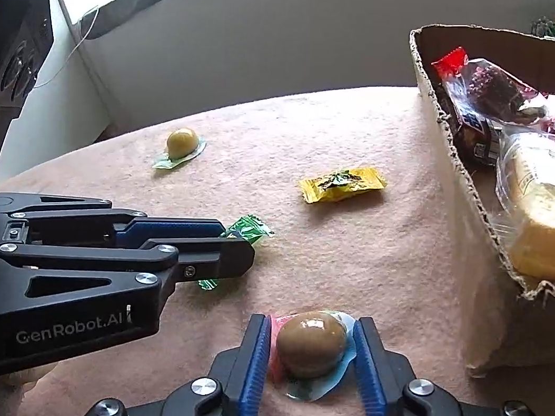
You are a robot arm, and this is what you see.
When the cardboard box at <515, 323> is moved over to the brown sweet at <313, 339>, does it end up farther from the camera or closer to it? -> farther
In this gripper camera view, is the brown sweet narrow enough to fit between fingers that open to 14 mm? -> no
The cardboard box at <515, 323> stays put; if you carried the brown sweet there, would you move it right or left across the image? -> right
